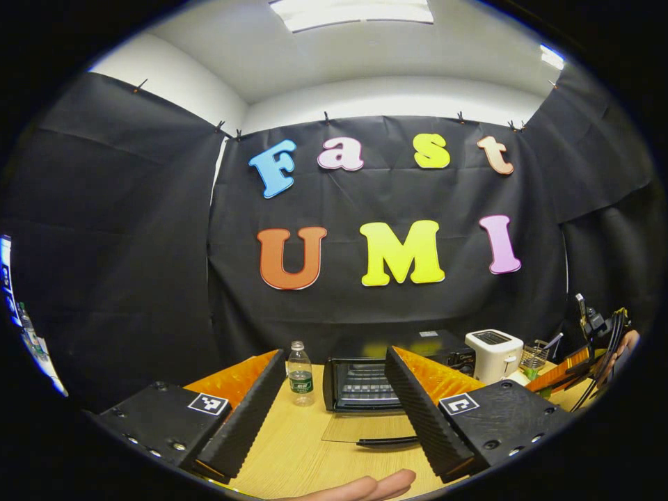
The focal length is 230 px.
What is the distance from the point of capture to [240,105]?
1.514m

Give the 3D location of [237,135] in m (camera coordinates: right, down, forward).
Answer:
(-0.570, -0.773, 1.060)

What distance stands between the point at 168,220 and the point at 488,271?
1.305 m

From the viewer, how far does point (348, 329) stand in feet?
2.657

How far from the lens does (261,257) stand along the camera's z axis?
35.94 inches

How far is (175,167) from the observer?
2.384ft

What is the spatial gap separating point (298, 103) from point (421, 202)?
4.869ft

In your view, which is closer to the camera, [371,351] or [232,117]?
[371,351]

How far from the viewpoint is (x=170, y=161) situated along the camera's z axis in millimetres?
698

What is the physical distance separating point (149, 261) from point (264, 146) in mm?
855

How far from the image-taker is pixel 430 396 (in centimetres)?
7.3

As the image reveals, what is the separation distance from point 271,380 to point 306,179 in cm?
97.2

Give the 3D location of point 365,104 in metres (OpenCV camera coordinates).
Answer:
(0.240, -1.312, 1.382)

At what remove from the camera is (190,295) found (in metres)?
0.765

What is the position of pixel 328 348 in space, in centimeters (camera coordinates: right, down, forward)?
(-2.2, 44.1, 80.1)

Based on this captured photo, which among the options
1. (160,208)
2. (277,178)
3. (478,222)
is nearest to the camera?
(160,208)

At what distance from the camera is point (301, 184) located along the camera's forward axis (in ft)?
3.154

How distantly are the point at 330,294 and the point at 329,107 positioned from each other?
1583 mm

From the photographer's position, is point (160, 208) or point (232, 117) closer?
point (160, 208)

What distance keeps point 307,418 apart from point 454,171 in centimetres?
118.5

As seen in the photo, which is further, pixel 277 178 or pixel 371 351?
pixel 277 178

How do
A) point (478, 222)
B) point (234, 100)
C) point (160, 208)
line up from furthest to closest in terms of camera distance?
point (234, 100) → point (478, 222) → point (160, 208)

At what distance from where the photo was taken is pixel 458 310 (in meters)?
0.734
